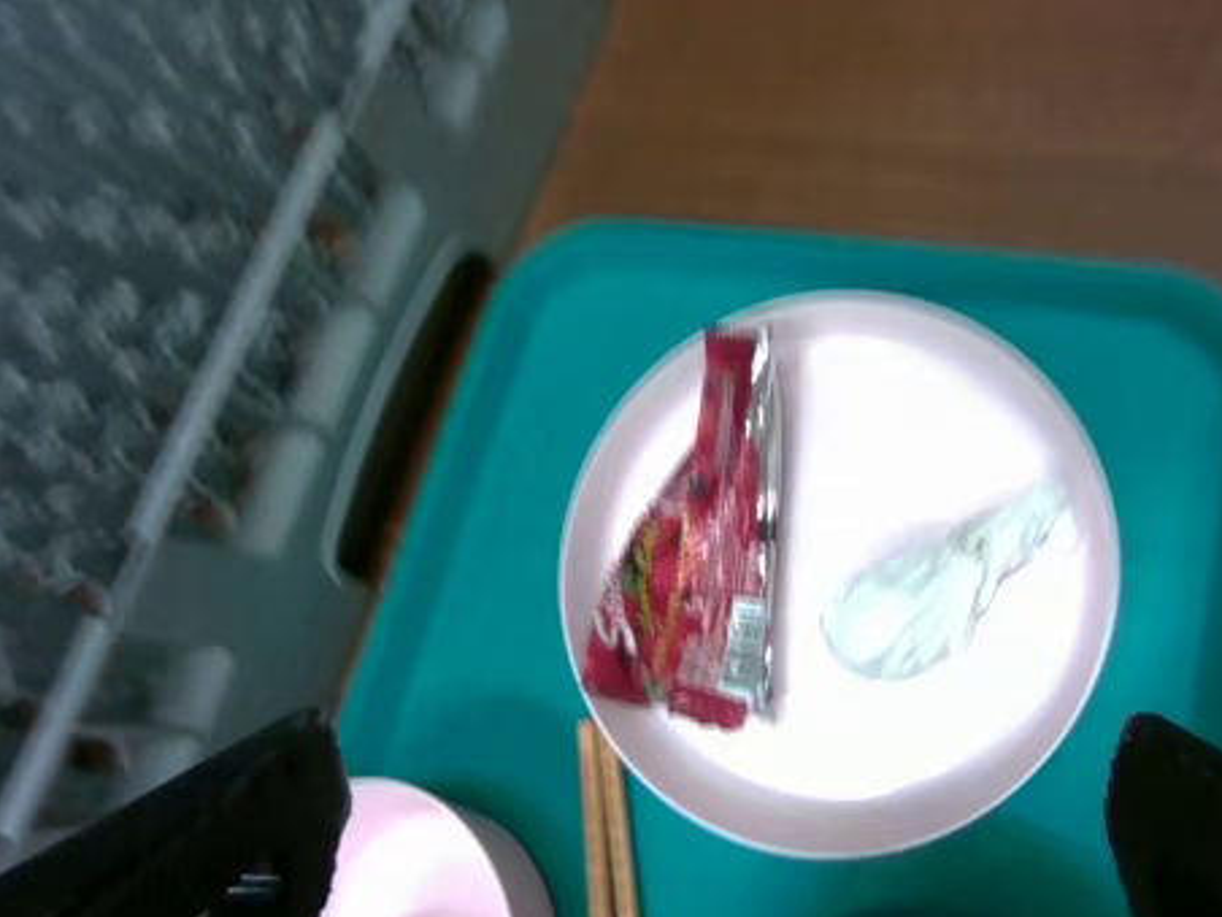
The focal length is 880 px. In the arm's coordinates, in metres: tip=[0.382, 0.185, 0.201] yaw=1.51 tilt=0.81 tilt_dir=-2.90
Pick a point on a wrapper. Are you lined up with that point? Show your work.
Wrapper: at (679, 645)
Going straight down, the gripper lands at: (915, 750)
Offset right in the image ≈ -0.076 m
Offset up in the image ≈ 0.033 m
Image right, in the arm's axes = (cos(yaw), sin(yaw)) = (cos(1.51), sin(1.51)) = (0.061, 0.998)
Image up, in the arm's axes = (-sin(yaw), cos(yaw)) = (-0.998, 0.061)
Move = offset right × image right + offset up × image up = -0.076 × (0.061, 0.998) + 0.033 × (-0.998, 0.061) = (-0.038, -0.074) m
Target = tip + move = (0.382, 0.185) + (-0.038, -0.074) = (0.344, 0.111) m
Distance to move = √((-0.038)² + (-0.074)²) = 0.083 m
Lined up (within 0.02 m)? 0.083 ≥ 0.02, so no
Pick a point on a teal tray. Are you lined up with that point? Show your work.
Teal tray: at (1153, 350)
Going straight down, the gripper lands at: (915, 750)
Offset right in the image ≈ 0.088 m
Offset up in the image ≈ 0.130 m
Image right, in the arm's axes = (cos(yaw), sin(yaw)) = (cos(1.51), sin(1.51)) = (0.061, 0.998)
Image up, in the arm's axes = (-sin(yaw), cos(yaw)) = (-0.998, 0.061)
Move = offset right × image right + offset up × image up = 0.088 × (0.061, 0.998) + 0.130 × (-0.998, 0.061) = (-0.124, 0.096) m
Target = tip + move = (0.382, 0.185) + (-0.124, 0.096) = (0.258, 0.281) m
Distance to move = √((-0.124)² + 0.096²) = 0.157 m
Lined up (within 0.02 m)? 0.157 ≥ 0.02, so no
